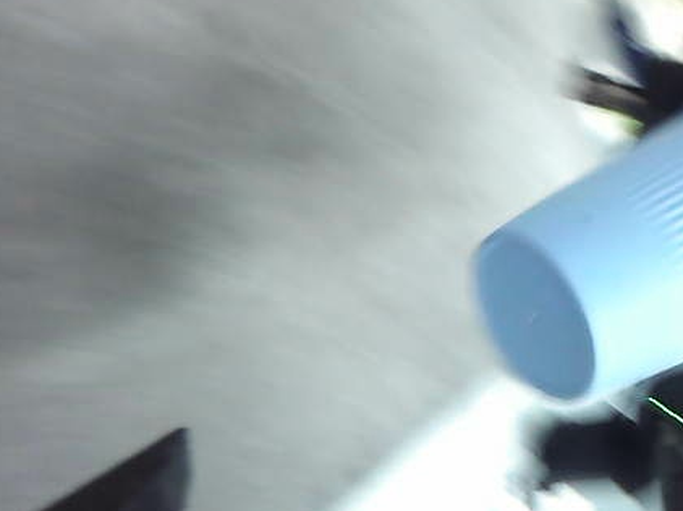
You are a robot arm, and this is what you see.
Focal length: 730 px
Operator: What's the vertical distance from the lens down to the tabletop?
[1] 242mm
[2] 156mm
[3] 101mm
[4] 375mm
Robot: 1
